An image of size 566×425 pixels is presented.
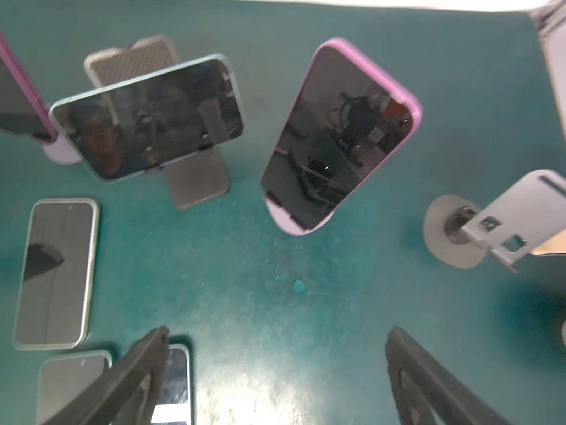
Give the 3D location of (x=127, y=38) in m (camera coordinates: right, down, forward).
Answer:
(-0.217, -0.227, 0.319)

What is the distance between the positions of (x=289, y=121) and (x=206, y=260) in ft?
0.596

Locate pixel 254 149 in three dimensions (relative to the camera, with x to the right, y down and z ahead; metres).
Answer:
(-0.037, -0.077, 0.305)

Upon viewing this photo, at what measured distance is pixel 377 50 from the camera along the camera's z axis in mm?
343

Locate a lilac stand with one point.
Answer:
(289, 222)

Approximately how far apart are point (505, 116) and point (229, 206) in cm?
39.9

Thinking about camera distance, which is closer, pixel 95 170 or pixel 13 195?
pixel 95 170

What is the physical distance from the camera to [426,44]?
0.350m

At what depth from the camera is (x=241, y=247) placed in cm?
28.4

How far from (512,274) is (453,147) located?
0.536 ft

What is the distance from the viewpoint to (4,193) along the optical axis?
0.275 m

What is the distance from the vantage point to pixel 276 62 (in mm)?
329

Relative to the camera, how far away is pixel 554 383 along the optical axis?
0.929ft

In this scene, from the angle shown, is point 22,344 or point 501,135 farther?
point 501,135

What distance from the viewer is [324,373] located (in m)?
0.268

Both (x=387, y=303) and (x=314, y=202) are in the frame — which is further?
(x=387, y=303)

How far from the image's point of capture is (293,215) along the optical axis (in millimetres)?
240

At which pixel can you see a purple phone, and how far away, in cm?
(337, 135), 16.0 cm

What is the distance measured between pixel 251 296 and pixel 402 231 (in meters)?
0.198
